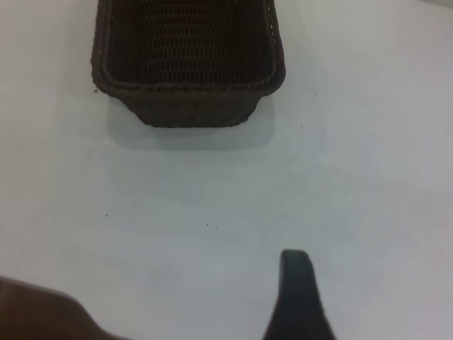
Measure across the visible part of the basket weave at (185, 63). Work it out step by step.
Real size: about 18.5 cm
Edge pixels: (92, 63), (284, 63)
Size in pixels = 284 - 92 = 192 px
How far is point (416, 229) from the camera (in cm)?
47.9
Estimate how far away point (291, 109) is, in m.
0.549
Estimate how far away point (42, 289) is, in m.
0.411
